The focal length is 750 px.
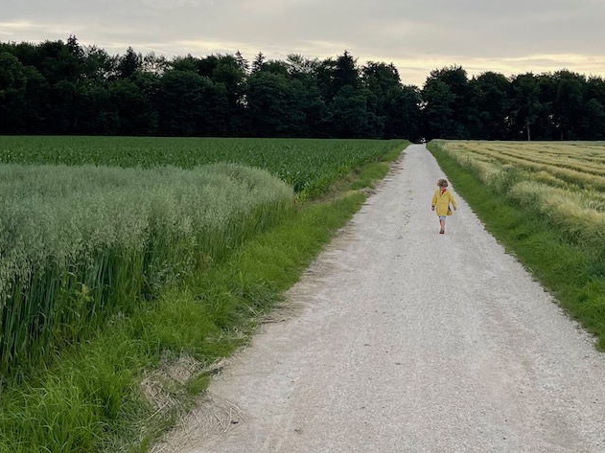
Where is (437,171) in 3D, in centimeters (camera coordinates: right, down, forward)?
(849, -344, 4581)

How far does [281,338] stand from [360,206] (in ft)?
50.9

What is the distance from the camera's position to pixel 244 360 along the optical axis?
815cm

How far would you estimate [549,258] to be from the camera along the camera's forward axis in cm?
1333

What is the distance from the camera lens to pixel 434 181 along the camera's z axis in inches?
1458

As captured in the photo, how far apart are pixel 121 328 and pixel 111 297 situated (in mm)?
954

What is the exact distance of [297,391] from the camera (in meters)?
7.11

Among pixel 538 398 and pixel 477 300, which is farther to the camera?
pixel 477 300

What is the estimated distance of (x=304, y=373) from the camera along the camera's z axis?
761cm

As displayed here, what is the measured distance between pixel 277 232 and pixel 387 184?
19738 mm

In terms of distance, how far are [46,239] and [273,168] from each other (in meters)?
24.5

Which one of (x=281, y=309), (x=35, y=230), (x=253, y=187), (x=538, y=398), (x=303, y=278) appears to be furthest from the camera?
(x=253, y=187)

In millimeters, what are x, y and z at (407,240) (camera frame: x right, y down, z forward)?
(2368, 292, 16644)

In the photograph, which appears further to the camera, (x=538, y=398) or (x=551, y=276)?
(x=551, y=276)

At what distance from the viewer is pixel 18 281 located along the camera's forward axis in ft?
24.5

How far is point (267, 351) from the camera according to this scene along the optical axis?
333 inches

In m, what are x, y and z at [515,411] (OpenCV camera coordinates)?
(1.83, 1.56, 6.44)

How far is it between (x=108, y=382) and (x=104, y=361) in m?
0.51

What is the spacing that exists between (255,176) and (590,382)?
15628 mm

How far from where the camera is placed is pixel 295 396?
698 centimetres

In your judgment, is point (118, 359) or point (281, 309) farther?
point (281, 309)

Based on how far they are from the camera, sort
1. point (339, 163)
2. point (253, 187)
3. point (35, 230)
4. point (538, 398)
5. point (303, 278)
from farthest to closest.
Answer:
point (339, 163) → point (253, 187) → point (303, 278) → point (35, 230) → point (538, 398)

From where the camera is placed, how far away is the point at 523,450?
18.5 ft
